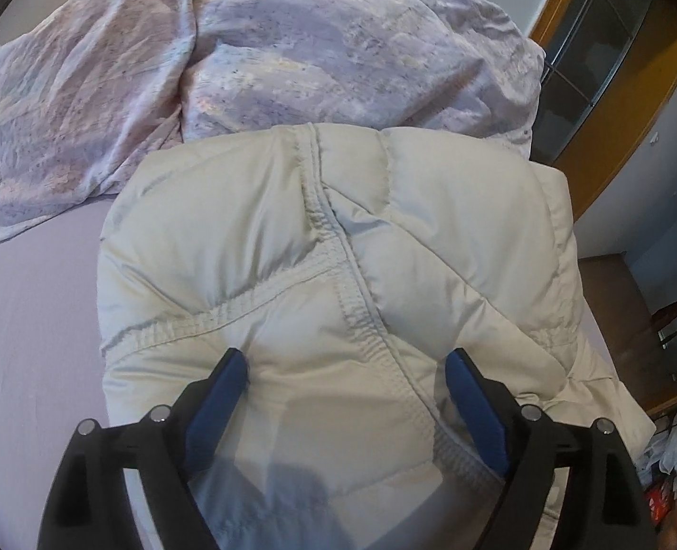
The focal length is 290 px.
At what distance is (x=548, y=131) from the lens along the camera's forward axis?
38.79 inches

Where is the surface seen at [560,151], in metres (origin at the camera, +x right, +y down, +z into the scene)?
(1.154, -0.660, 1.099)

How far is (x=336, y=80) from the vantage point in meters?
0.286

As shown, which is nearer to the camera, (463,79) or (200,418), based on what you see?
(200,418)

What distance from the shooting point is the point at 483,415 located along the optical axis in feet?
0.253

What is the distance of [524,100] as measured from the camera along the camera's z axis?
13.87 inches

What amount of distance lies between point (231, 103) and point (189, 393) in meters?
0.303

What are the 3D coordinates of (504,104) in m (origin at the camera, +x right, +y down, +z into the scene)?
(0.250, -0.263, 0.337)

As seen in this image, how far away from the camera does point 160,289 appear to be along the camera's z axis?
0.121 metres

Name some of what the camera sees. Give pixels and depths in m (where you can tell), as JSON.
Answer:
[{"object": "crumpled floral duvet", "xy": [254, 65], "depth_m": 0.257}, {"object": "cream padded jacket", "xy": [340, 265]}, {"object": "lilac bed sheet", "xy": [27, 331]}]

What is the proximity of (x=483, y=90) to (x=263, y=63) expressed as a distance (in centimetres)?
29.1

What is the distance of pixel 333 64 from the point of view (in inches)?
10.70

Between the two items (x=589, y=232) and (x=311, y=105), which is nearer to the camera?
(x=311, y=105)

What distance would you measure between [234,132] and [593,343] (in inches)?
21.99

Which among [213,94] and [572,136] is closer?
[213,94]

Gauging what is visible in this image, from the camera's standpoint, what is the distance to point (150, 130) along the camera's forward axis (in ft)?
0.849

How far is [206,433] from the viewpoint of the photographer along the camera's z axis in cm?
7.4

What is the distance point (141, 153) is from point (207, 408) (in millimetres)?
320
